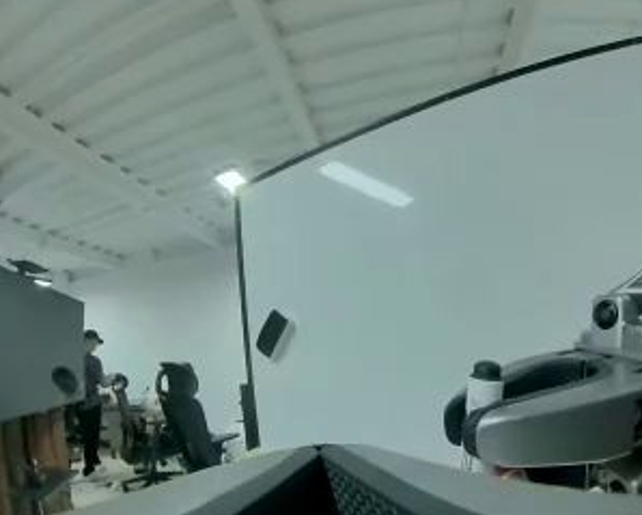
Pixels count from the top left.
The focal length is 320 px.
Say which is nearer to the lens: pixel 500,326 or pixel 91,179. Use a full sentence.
In the depth comparison of pixel 500,326 and pixel 91,179, the closer one is pixel 500,326.
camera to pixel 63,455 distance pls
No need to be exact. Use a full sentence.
The camera sees pixel 63,455 at a depth of 1.6 meters.
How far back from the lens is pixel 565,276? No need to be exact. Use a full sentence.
Pixel 565,276 appears at a camera distance of 0.5 meters.
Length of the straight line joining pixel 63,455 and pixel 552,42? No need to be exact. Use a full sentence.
A string stretched from pixel 63,455 to pixel 552,42 would measure 4.4 meters.
